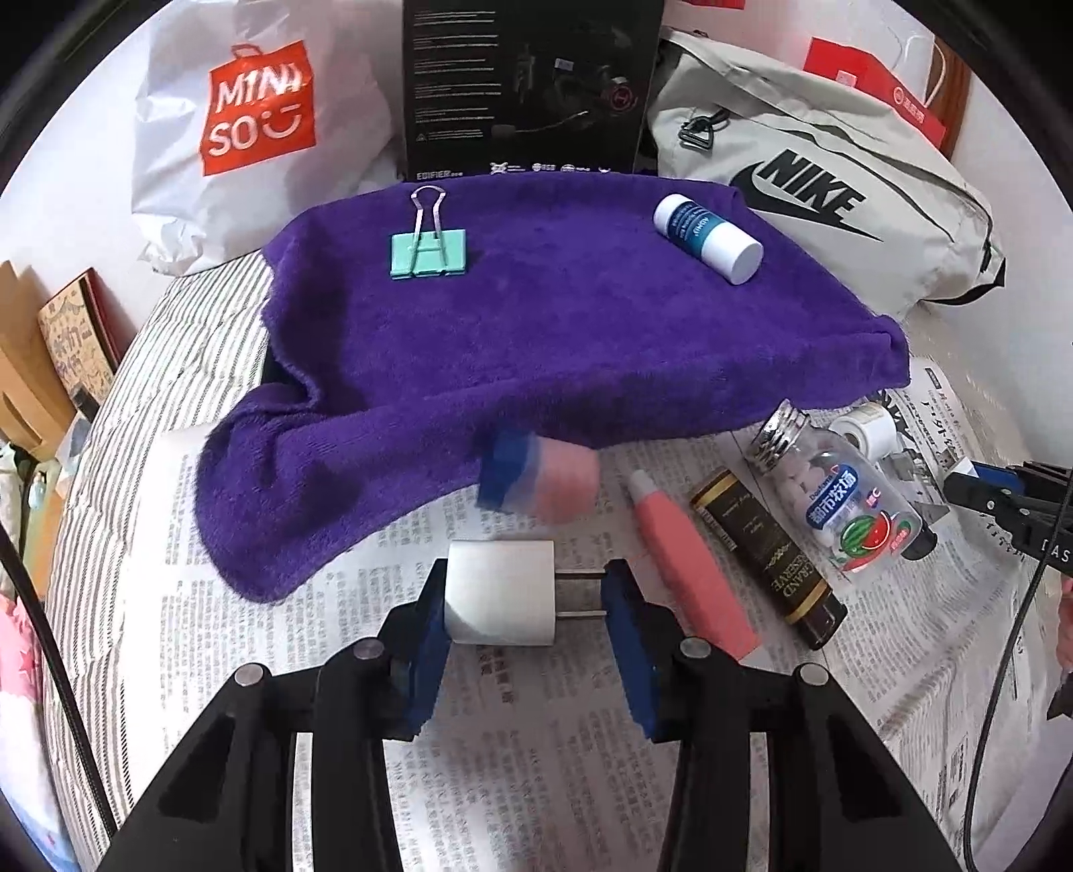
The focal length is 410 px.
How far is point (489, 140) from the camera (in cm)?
26.9
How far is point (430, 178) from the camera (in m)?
0.290
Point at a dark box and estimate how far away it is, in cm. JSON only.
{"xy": [489, 116], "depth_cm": 24.9}
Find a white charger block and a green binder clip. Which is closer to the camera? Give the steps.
White charger block: pixel (501, 585), depth ≈ 10.1 cm
Green binder clip: pixel (437, 252), depth ≈ 20.4 cm
Depths: 10.1 < 20.4
Closer to the camera: white charger block
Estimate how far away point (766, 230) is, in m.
0.242
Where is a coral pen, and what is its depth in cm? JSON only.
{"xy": [683, 558], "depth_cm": 12.5}
